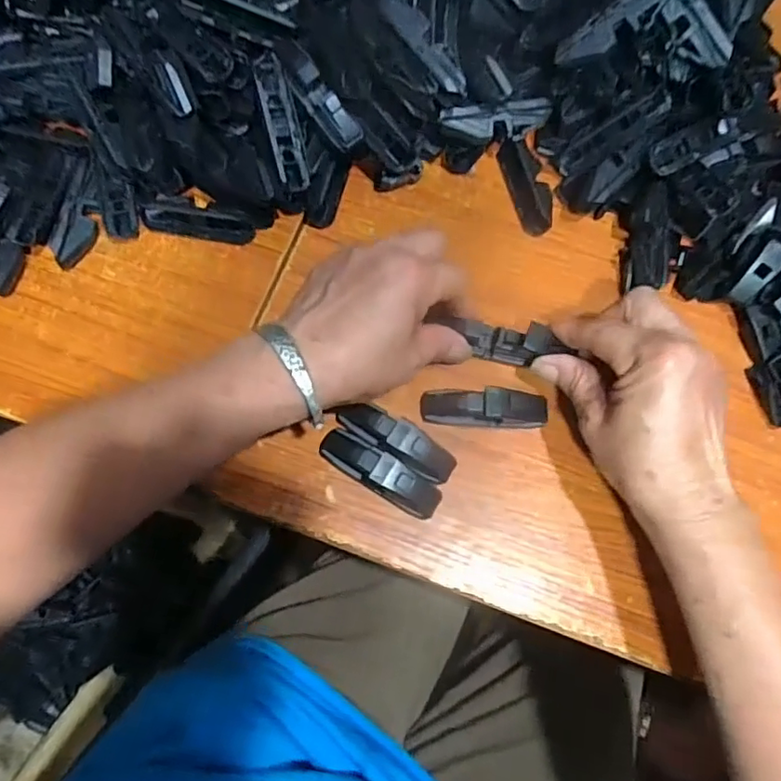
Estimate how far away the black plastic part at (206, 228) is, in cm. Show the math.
Edge pixels: (142, 214), (256, 233)
Real size ≈ 7.5 cm
Apparent size = √((256 − 142)² + (233 − 214)²) = 116 px
Focal length ≈ 590 px
Depth = focal length × real size / apparent size = 590 × 7.5 / 116 = 38.1 cm
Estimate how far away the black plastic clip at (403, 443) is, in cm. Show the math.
Edge pixels: (342, 406), (453, 472)
Real size ≈ 7.5 cm
Apparent size = √((453 − 342)² + (472 − 406)²) = 129 px
Depth = focal length × real size / apparent size = 590 × 7.5 / 129 = 34.3 cm
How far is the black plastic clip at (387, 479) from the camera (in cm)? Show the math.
Edge pixels: (324, 438), (436, 507)
Real size ≈ 7.6 cm
Apparent size = √((436 − 324)² + (507 − 438)²) = 132 px
Depth = focal length × real size / apparent size = 590 × 7.6 / 132 = 34.0 cm
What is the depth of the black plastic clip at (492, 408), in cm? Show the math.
Edge pixels: (420, 407), (548, 407)
Real size ≈ 7.7 cm
Apparent size = 548 − 420 = 128 px
Depth = focal length × real size / apparent size = 590 × 7.7 / 128 = 35.5 cm
